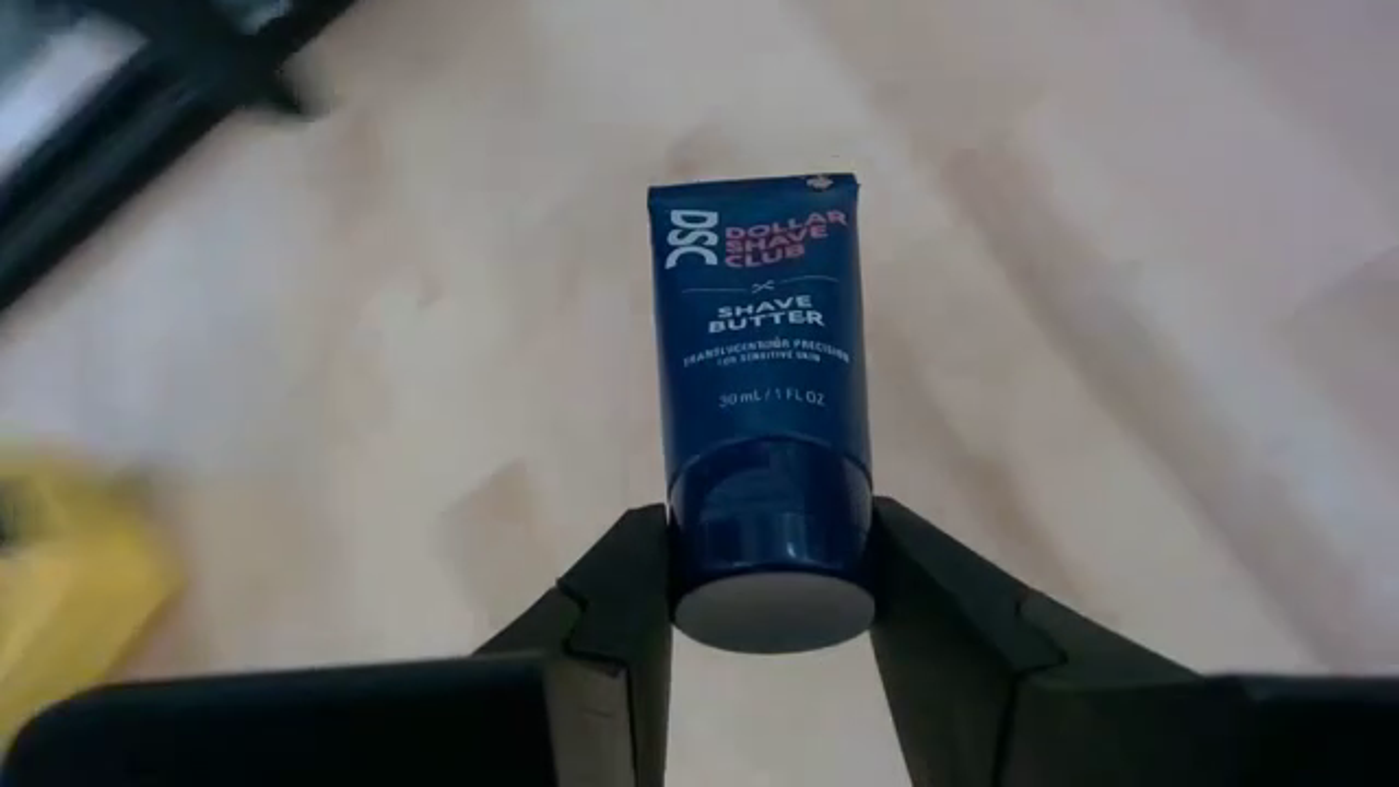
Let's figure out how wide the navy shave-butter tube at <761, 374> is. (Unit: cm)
3.1 cm.
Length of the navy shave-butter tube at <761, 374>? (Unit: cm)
7.9 cm.
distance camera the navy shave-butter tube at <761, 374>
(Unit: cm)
10.7 cm.
